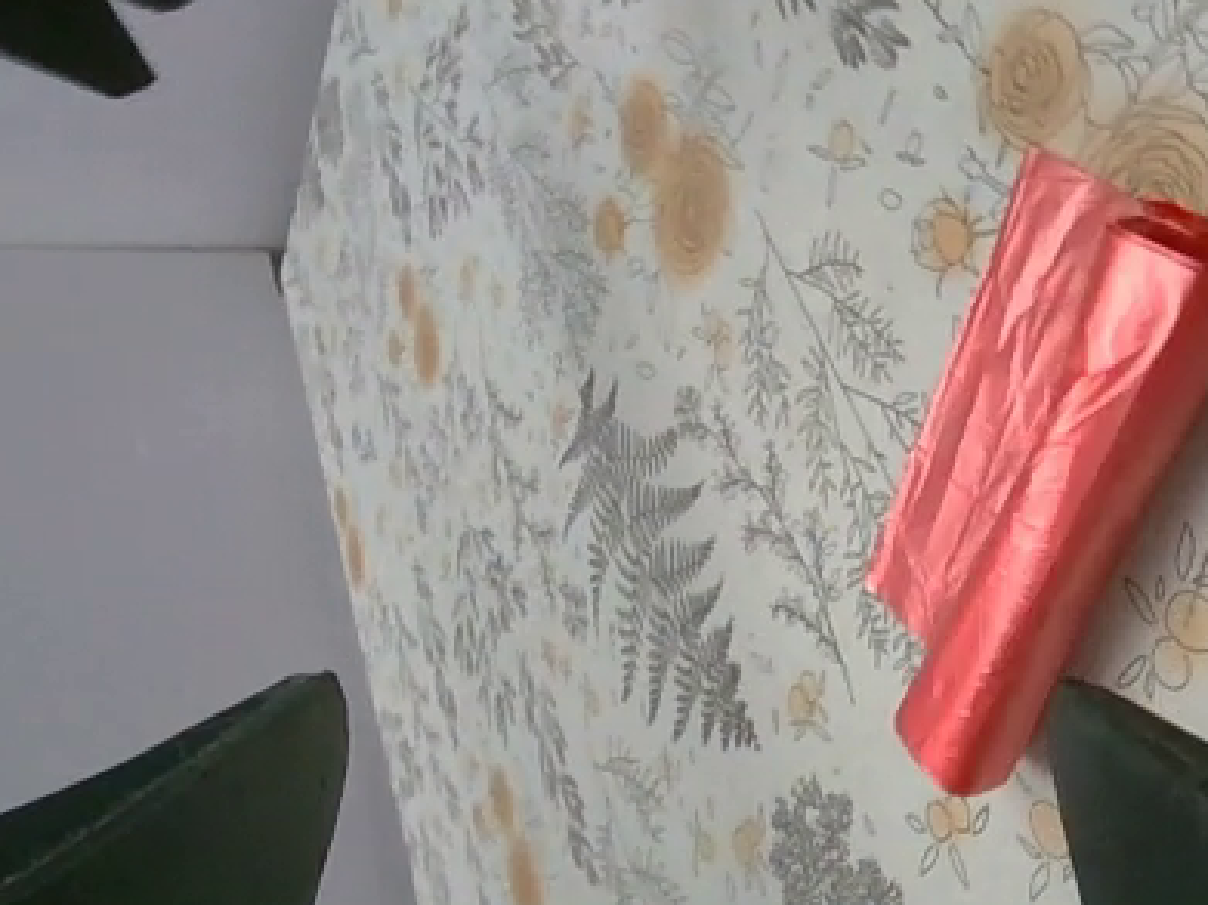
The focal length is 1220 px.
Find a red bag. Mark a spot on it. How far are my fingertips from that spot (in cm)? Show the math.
Where the fingertips would meet: at (699, 707), depth ≈ 14.9 cm
Red bag: at (1116, 304), depth ≈ 20.7 cm
Ahead = object depth − fingertip depth = 20.7 − 14.9 = 5.8 cm
Right of the fingertips ≈ 7.1 cm
Down from the fingertips ≈ -6.2 cm
Total distance = √(ahead² + right² + down²) = √(5.8² + 7.1² + (-6.2)²) = 11.1 cm
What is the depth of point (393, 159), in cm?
61.7
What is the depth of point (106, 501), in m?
0.764
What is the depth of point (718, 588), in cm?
37.3
